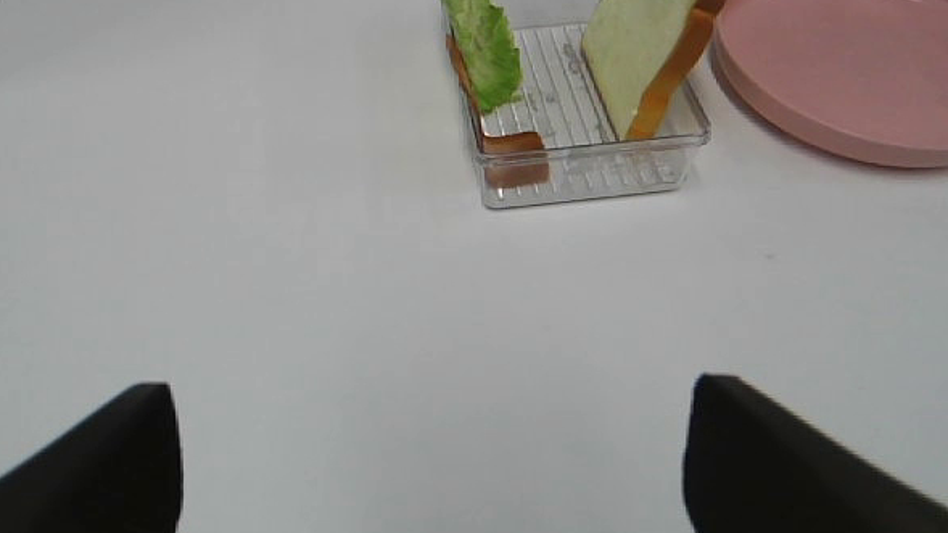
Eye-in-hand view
Query: In which horizontal direction in the image should the gripper be moved to line up with the bread slice?
Result: right
Query: Tell me: which way should the gripper move sideways to line up with the tray at pixel 573,160, left or right?
Result: right
Query: On screen, must the bread slice move down or up to reach the tray at pixel 573,160?
Result: down
